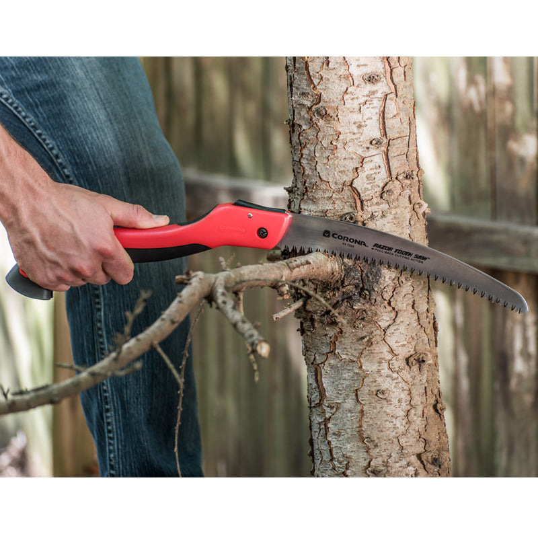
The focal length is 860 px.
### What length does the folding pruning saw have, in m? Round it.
0.51 m

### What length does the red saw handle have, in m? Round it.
0.29 m

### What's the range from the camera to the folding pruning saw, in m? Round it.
0.86 m

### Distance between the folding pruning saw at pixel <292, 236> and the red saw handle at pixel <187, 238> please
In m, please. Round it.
0.11 m

